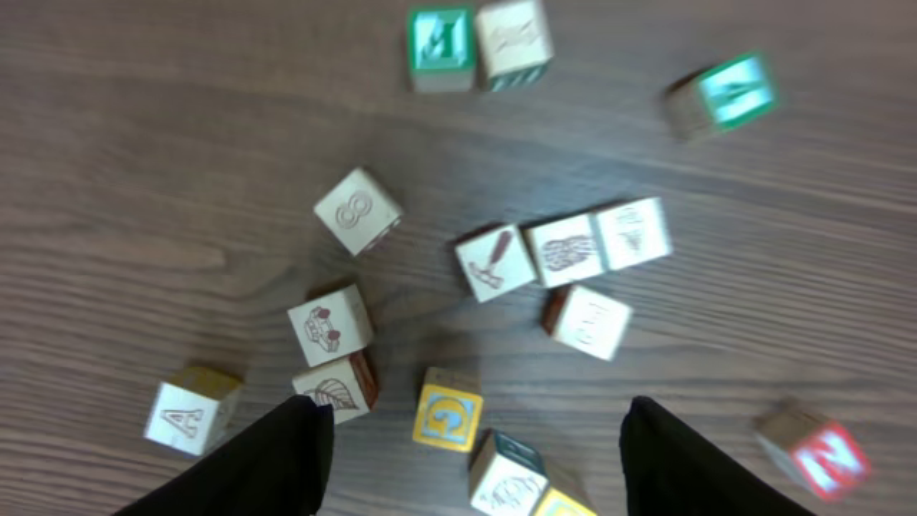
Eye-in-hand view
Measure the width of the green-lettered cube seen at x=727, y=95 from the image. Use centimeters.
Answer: About 3.0 centimeters across.
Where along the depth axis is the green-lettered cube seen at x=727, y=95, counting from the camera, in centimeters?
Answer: It's about 22.1 centimeters away.
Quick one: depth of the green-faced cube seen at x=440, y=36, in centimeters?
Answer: Depth: 21.9 centimeters.
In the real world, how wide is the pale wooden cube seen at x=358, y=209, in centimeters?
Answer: Roughly 3.3 centimeters.
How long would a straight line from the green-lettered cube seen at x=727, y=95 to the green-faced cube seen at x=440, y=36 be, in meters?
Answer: They're about 0.140 meters apart.
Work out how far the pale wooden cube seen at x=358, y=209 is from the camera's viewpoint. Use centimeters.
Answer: About 22.4 centimeters.
